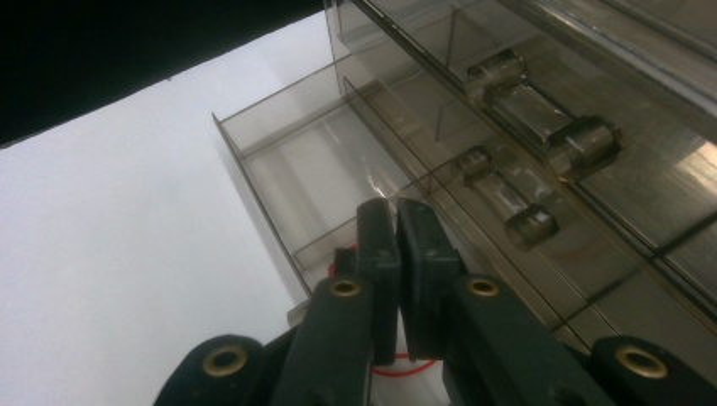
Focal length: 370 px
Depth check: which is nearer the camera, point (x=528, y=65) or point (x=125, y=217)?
point (x=528, y=65)

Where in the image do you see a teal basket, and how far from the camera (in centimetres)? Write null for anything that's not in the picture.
null

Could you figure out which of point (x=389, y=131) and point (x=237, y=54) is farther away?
point (x=237, y=54)

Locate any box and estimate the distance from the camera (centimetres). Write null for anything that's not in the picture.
(x=296, y=159), 18.8 centimetres

